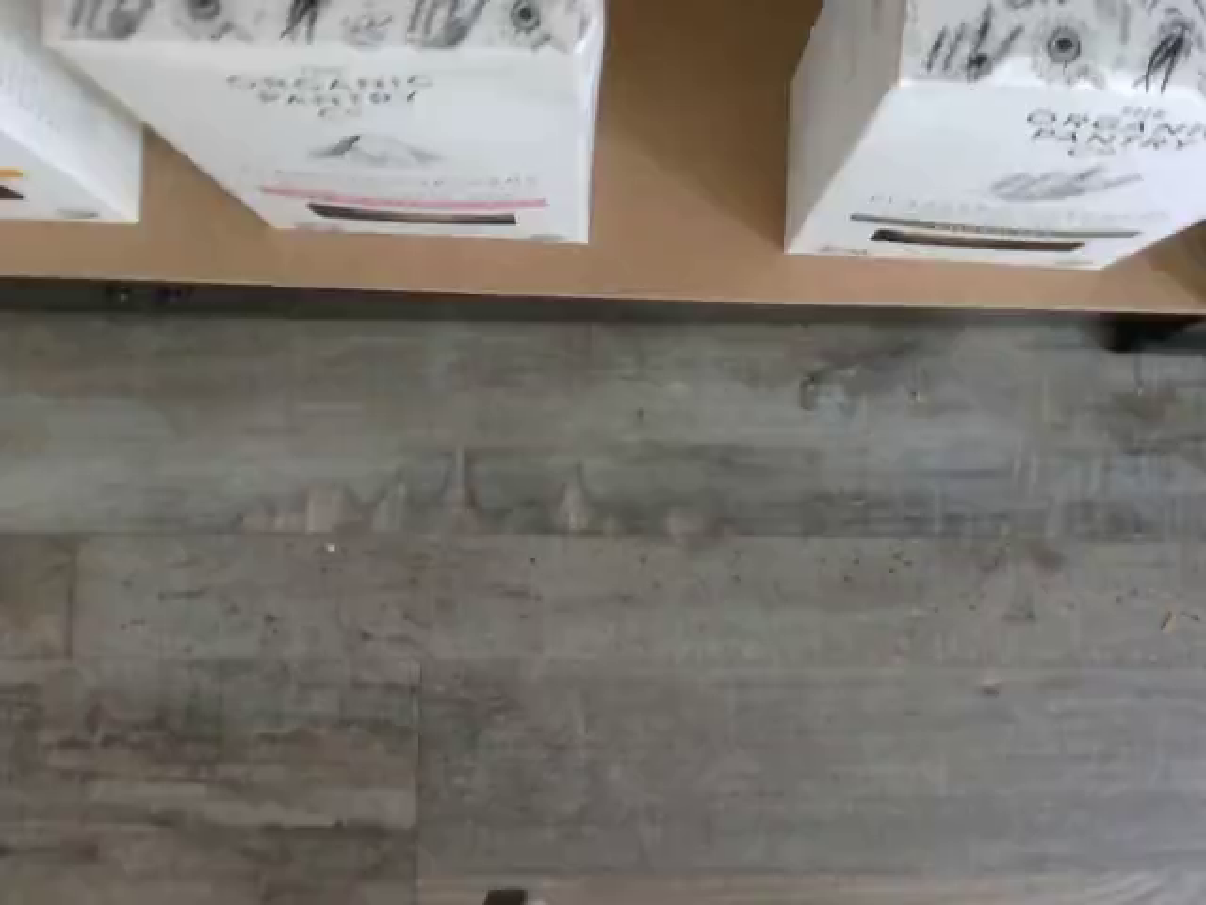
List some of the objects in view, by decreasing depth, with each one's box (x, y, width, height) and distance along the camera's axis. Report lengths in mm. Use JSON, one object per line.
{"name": "white cardboard box", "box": [0, 0, 141, 222], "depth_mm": 370}
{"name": "white cardboard box", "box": [45, 0, 560, 241], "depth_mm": 294}
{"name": "white cardboard box", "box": [788, 0, 418, 270], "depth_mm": 281}

